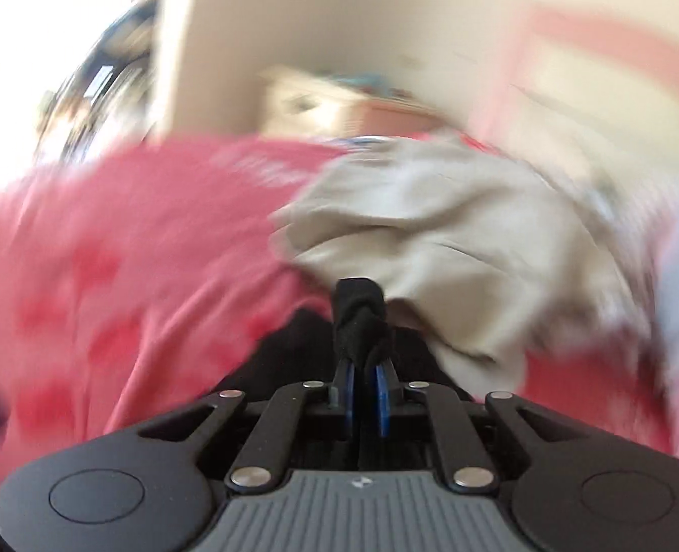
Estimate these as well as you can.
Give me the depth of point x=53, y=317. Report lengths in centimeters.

20.2 centimeters.

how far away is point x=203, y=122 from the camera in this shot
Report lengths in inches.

53.7 inches.

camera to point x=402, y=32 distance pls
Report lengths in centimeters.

126.9 centimeters.

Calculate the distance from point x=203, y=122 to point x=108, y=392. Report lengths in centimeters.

143.5 centimeters.

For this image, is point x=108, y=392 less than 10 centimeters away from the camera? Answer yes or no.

No.

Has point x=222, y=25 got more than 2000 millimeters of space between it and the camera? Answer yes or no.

No.

